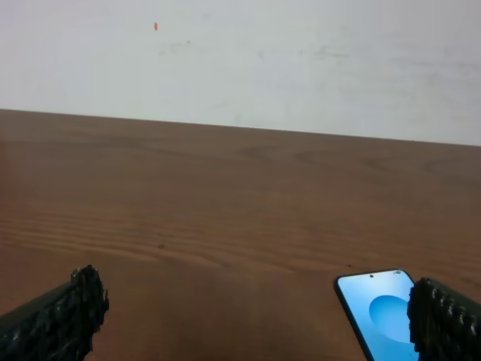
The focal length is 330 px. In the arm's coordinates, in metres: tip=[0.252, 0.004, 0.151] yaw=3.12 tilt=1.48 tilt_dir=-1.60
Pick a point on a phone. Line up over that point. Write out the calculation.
Phone: at (373, 294)
Spot straight below the gripper: below the image
Gap right in the image ≈ 0.117 m
Gap up in the image ≈ 0.137 m
Image right, in the arm's axes = (cos(yaw), sin(yaw)) = (cos(3.12), sin(3.12)) = (-1.000, 0.022)
Image up, in the arm's axes = (-sin(yaw), cos(yaw)) = (-0.022, -1.000)
Move = gap right × image right + gap up × image up = 0.117 × (-1.000, 0.022) + 0.137 × (-0.022, -1.000) = (-0.120, -0.134) m
Goal = tip + move = (0.252, 0.004) + (-0.120, -0.134) = (0.132, -0.130) m
Distance to move = √((-0.120)² + (-0.134)²) = 0.180 m
Lined up already (within 0.02 m)? 0.180 ≥ 0.02, so no
